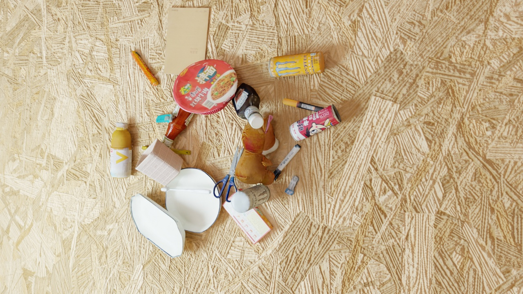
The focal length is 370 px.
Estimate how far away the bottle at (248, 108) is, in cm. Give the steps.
Edge pixels: (241, 83), (258, 128)
Actual size: about 13.2 cm
Apparent size = sqrt((258 - 241)^2 + (128 - 83)^2) = 48 px
Depth = focal length * actual size / apparent size = 370 * 13.2 / 48 = 101.8 cm
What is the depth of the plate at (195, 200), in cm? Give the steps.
Edge pixels: (174, 177), (214, 221)
Actual size: about 18.9 cm
Apparent size = sqrt((214 - 174)^2 + (221 - 177)^2) = 59 px
Depth = focal length * actual size / apparent size = 370 * 18.9 / 59 = 118.5 cm
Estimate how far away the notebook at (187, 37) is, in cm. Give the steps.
Edge pixels: (183, 7), (177, 74)
Actual size: about 21.3 cm
Apparent size = sqrt((183 - 177)^2 + (74 - 7)^2) = 67 px
Depth = focal length * actual size / apparent size = 370 * 21.3 / 67 = 117.6 cm
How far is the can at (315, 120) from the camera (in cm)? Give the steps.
Edge pixels: (290, 134), (338, 112)
Actual size: about 14.2 cm
Apparent size = sqrt((338 - 290)^2 + (134 - 112)^2) = 53 px
Depth = focal length * actual size / apparent size = 370 * 14.2 / 53 = 99.1 cm
